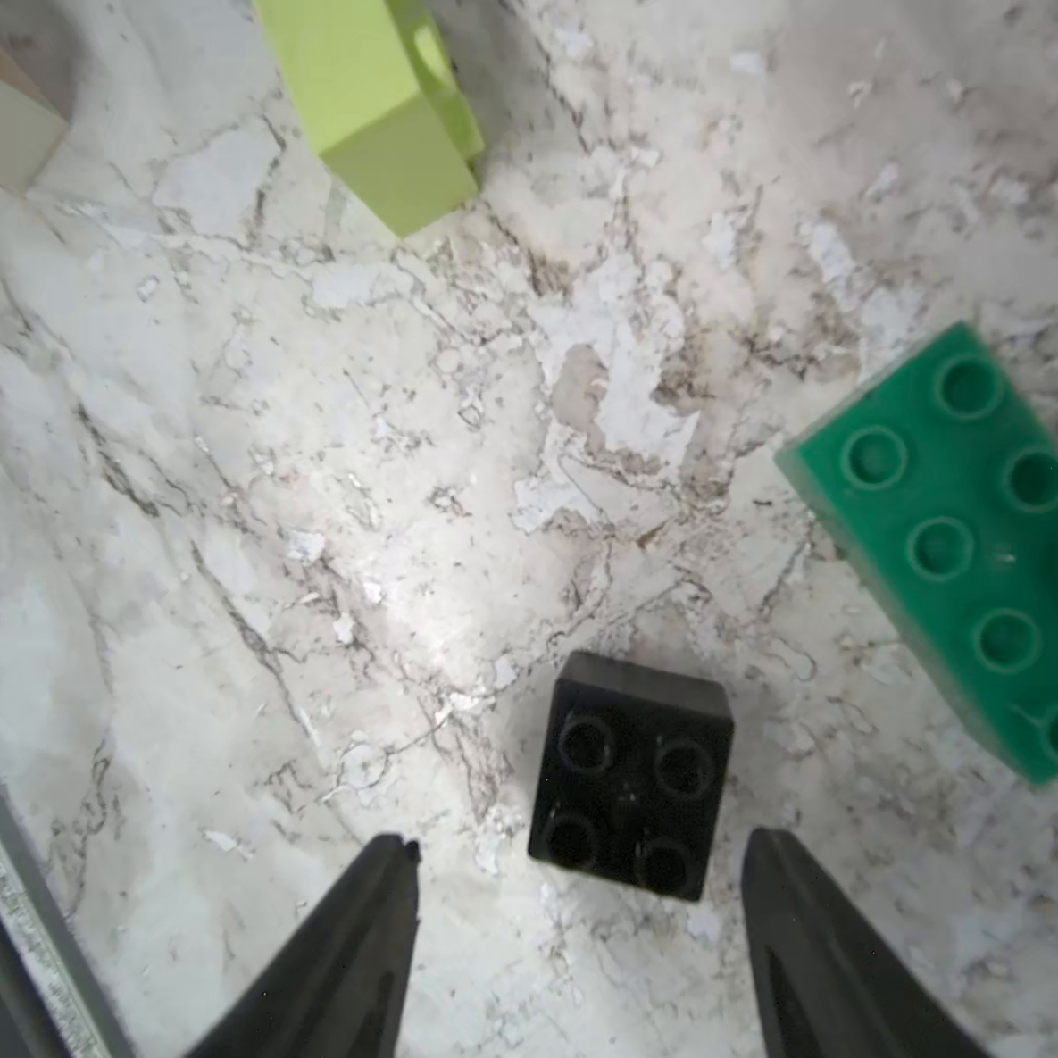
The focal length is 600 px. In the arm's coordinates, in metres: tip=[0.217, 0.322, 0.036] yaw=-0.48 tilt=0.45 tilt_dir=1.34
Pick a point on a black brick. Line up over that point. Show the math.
Black brick: at (630, 769)
Going straight down, the gripper lands at: (573, 850)
Error right in the image ≈ 0.010 m
Error up in the image ≈ 0.013 m
Image right, in the arm's axes = (cos(yaw), sin(yaw)) = (cos(-0.48), sin(-0.48)) = (0.887, -0.462)
Image up, in the arm's axes = (-sin(yaw), cos(yaw)) = (0.462, 0.887)
Move = error right × image right + error up × image up = 0.010 × (0.887, -0.462) + 0.013 × (0.462, 0.887) = (0.015, 0.007) m
Target = tip + move = (0.217, 0.322) + (0.015, 0.007) = (0.232, 0.329) m
Length of the move = √(0.015² + 0.007²) = 0.017 m
Lined up before moving (within 0.02 m)? 0.017 < 0.02, so yes
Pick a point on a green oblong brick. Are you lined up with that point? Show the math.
Green oblong brick: at (1002, 556)
Going straight down, the gripper lands at: (573, 850)
Error right in the image ≈ 0.068 m
Error up in the image ≈ 0.048 m
Image right, in the arm's axes = (cos(yaw), sin(yaw)) = (cos(-0.48), sin(-0.48)) = (0.887, -0.462)
Image up, in the arm's axes = (-sin(yaw), cos(yaw)) = (0.462, 0.887)
Move = error right × image right + error up × image up = 0.068 × (0.887, -0.462) + 0.048 × (0.462, 0.887) = (0.082, 0.011) m
Target = tip + move = (0.217, 0.322) + (0.082, 0.011) = (0.299, 0.333) m
Length of the move = √(0.082² + 0.011²) = 0.083 m
Lined up (within 0.02 m)? 0.083 ≥ 0.02, so no
